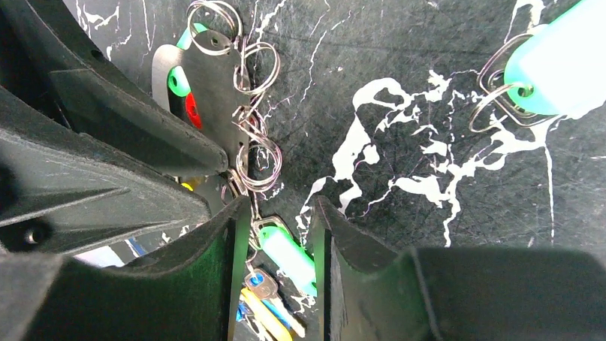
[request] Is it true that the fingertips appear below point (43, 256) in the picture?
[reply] no
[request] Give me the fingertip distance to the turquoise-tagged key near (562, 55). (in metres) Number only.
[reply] 0.111
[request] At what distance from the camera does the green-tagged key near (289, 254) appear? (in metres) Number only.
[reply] 0.180
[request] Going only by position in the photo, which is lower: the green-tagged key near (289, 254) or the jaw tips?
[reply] the green-tagged key near (289, 254)
